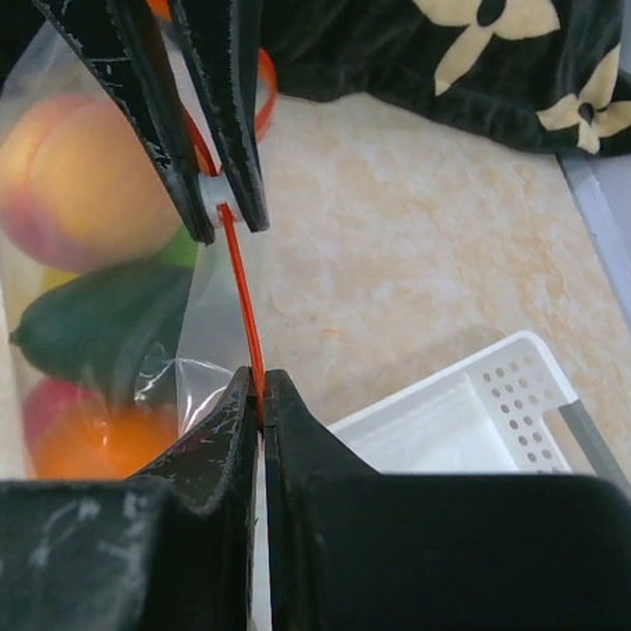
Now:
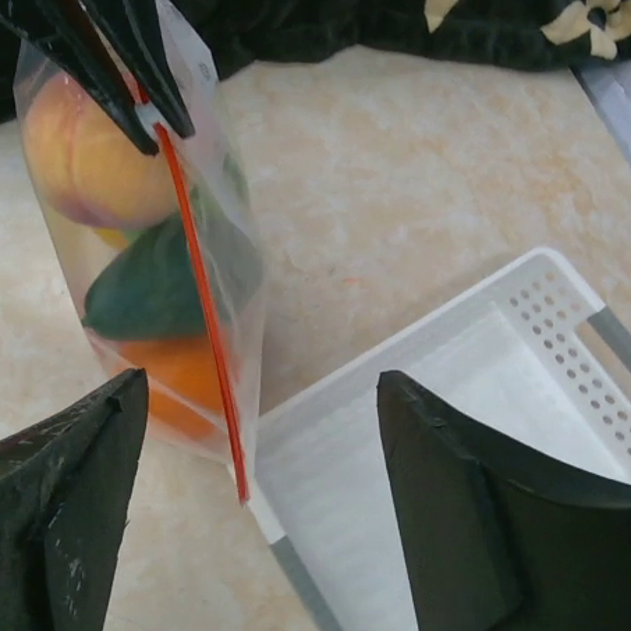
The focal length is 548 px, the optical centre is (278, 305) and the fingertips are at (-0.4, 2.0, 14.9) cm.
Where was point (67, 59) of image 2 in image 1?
[127, 94]
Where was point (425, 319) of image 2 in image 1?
[409, 390]
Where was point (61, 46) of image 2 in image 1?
[125, 74]
